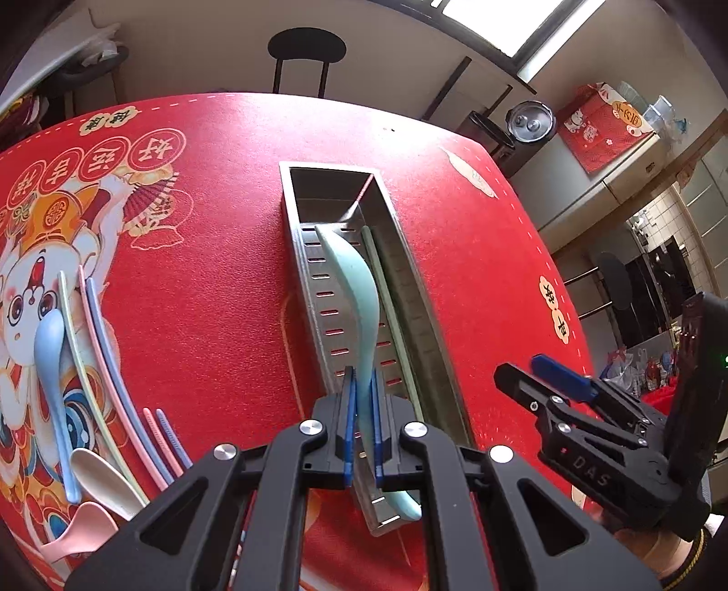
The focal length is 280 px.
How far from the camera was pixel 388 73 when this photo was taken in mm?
898

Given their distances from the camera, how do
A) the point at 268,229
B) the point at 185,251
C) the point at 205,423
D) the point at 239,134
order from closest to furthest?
the point at 205,423, the point at 185,251, the point at 268,229, the point at 239,134

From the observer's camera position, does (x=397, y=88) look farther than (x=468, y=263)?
Yes

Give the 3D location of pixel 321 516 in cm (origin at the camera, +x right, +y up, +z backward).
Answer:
(-2.8, -14.9, -15.2)

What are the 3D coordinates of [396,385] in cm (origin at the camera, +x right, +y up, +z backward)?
(2.7, -6.6, -21.6)

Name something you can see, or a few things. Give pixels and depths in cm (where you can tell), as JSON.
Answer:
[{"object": "cream spoon", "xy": [103, 476]}, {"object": "blue spoon", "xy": [52, 363]}, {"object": "pale green chopstick", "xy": [387, 294], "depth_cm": 24.2}, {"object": "pink spoon", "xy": [83, 529]}, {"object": "teal spoon", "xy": [358, 290], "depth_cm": 11.1}, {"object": "black chair", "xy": [305, 51]}]

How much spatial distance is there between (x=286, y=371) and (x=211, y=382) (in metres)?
0.05

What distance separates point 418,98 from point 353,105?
3.229 feet

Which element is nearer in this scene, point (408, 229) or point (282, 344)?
point (282, 344)

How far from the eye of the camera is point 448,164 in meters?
0.41

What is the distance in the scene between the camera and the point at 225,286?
19.4 cm

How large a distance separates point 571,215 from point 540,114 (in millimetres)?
632

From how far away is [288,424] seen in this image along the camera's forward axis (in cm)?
17.3

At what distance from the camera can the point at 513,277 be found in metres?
0.34

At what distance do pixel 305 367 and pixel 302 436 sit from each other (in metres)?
0.13

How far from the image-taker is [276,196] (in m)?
0.25

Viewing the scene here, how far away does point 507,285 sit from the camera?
0.33 metres

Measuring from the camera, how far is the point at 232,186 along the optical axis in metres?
0.23
